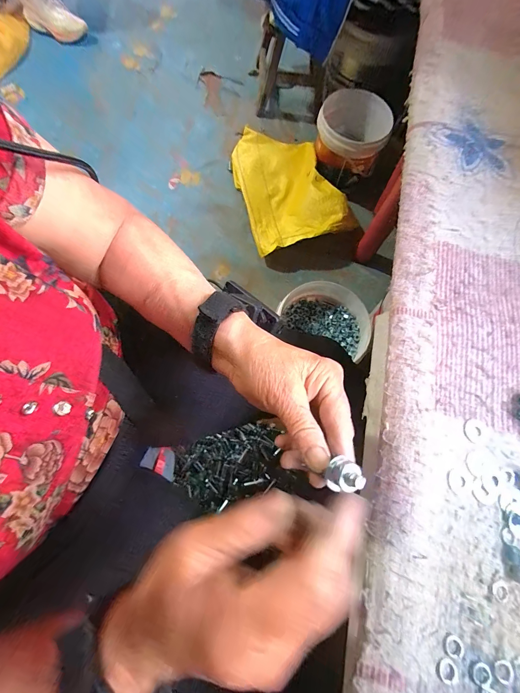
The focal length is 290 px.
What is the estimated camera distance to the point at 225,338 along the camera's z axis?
0.233m

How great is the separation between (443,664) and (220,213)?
0.984m

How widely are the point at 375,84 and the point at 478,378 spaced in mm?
972

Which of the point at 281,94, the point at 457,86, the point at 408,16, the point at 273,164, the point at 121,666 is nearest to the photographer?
the point at 121,666

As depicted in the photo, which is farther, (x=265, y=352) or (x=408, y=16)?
(x=408, y=16)

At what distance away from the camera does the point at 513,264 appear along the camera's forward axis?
0.340 metres

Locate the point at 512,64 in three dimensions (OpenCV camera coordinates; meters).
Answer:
(0.374, -0.418, 0.433)

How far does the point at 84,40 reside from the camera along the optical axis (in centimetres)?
104.2

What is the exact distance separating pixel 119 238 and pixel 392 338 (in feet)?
0.921

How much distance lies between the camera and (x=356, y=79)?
0.873m

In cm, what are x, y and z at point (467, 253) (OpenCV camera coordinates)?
(24.1, -10.8, 34.0)

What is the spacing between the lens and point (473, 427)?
0.915ft

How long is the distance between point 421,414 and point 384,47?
979mm

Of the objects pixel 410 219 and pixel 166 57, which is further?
pixel 166 57

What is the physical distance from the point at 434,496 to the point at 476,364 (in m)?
0.139

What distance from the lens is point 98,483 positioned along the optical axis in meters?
0.367

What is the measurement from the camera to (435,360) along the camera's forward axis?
0.947 ft

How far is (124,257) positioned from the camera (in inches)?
10.40

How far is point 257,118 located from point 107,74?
22.12 inches

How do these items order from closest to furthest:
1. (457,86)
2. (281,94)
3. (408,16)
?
1. (457,86)
2. (408,16)
3. (281,94)

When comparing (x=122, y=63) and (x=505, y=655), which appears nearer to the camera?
(x=505, y=655)

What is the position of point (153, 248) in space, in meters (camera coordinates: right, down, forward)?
(-0.097, -0.090, 0.268)

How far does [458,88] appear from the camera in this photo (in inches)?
16.02
